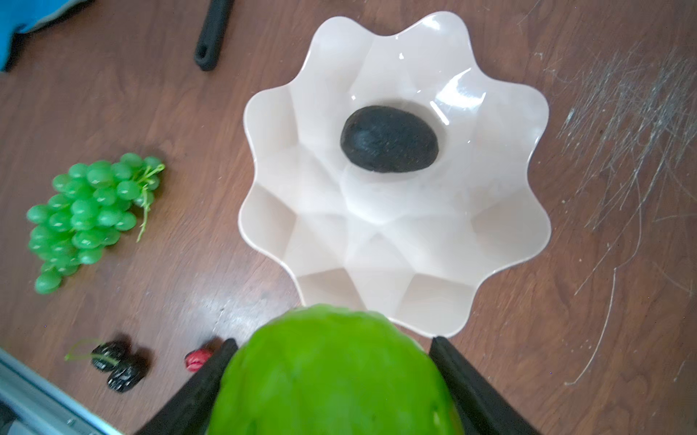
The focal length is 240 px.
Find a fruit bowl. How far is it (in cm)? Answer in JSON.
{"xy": [390, 243], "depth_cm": 23.6}
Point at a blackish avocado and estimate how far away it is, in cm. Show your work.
Position in the image: (388, 139)
Edges: (342, 132), (438, 148)
Span in pixels = sqrt((438 - 342)^2 + (148 - 132)^2) = 97 px
Physical span: about 8.8 cm
Distance from the camera = focal length * physical span / span in pixels = 240 * 8.8 / 97 = 21.8 cm
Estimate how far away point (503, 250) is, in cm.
19.1
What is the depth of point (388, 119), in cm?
20.6
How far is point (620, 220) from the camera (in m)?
0.239
